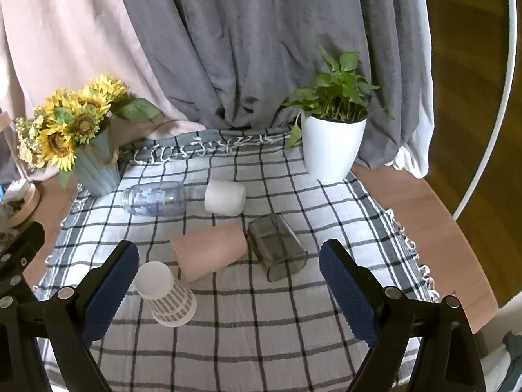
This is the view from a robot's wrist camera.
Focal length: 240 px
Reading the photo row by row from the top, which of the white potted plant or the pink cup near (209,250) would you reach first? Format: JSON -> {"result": "the white potted plant"}
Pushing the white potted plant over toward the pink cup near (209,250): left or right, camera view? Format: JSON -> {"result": "left"}
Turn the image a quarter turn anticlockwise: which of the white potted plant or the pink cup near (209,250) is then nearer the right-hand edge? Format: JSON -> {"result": "the pink cup"}
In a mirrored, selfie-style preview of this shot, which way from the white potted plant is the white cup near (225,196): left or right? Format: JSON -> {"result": "right"}
